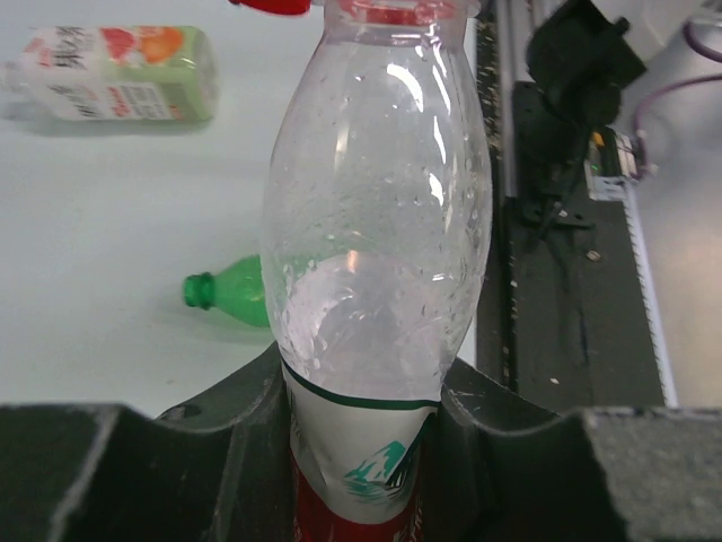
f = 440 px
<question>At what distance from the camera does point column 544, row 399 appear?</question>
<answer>about 0.350 m</answer>
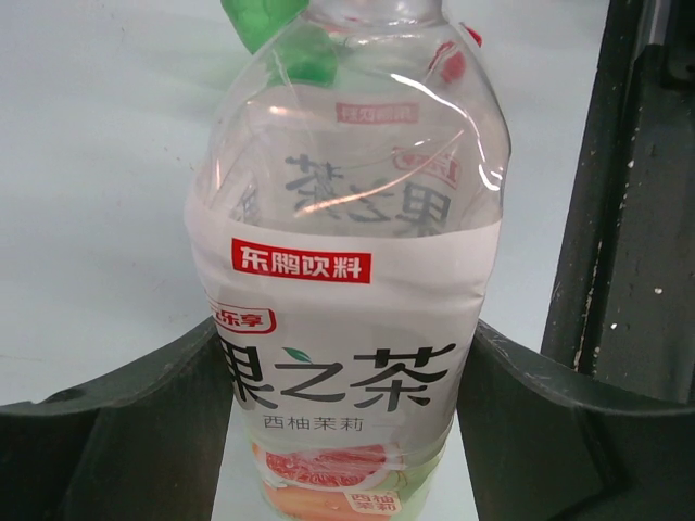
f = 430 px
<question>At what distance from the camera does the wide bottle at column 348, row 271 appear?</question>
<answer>about 0.093 m</answer>
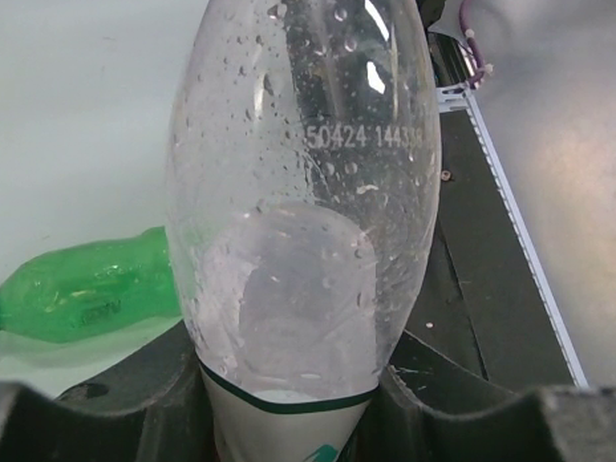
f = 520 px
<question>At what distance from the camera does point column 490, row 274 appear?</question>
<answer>about 0.387 m</answer>
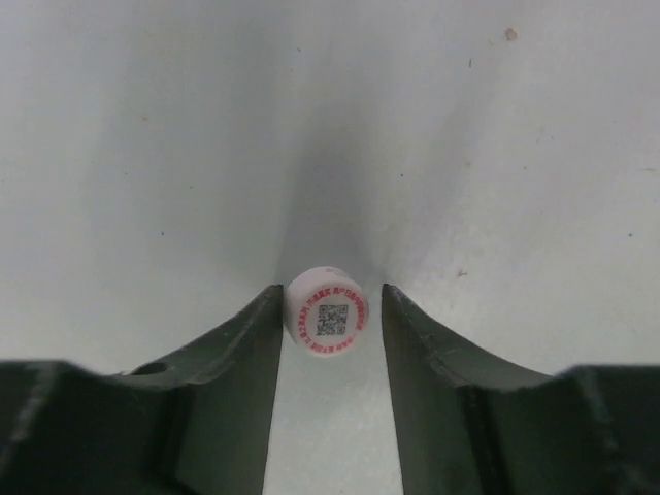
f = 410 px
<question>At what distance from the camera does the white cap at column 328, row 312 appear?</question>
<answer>about 0.140 m</answer>
